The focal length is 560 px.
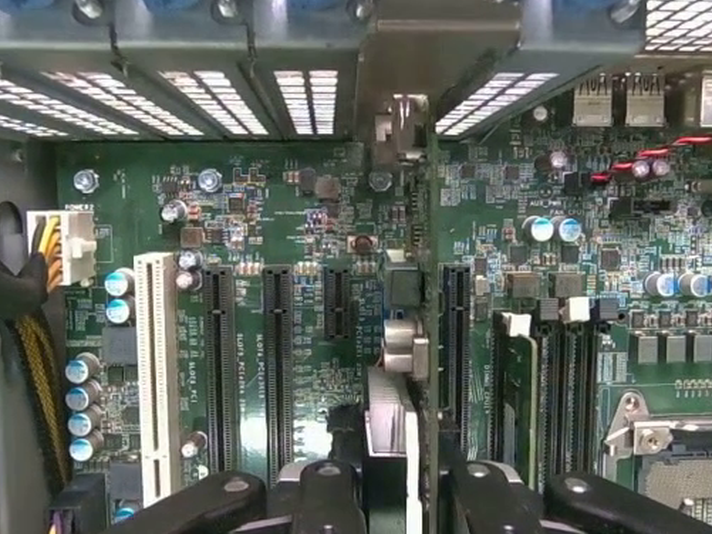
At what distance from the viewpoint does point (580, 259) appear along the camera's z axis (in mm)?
200

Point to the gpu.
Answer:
(422, 260)

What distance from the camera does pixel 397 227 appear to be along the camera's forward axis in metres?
0.20

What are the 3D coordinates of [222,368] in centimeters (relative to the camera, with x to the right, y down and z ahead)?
(-4.6, 3.5, 19.6)

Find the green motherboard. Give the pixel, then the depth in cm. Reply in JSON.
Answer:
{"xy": [263, 203], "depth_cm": 19.3}

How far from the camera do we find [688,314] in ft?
0.66

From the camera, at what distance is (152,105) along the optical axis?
0.13 metres

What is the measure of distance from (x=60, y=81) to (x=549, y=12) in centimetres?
8.8

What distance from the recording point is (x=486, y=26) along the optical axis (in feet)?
0.27

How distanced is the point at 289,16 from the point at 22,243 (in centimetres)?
14.2

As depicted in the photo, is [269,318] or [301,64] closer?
[301,64]

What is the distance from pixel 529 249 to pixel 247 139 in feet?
0.34

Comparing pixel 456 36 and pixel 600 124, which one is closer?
pixel 456 36

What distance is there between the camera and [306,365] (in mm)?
198

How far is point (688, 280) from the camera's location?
0.640 feet

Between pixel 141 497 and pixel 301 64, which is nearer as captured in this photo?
pixel 301 64

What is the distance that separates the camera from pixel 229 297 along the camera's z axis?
19.3 centimetres

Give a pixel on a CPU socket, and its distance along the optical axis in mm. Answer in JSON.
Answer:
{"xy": [704, 460], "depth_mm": 206}

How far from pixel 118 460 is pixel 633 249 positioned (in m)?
0.20

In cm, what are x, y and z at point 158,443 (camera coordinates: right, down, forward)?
(-6.6, 5.9, 18.7)
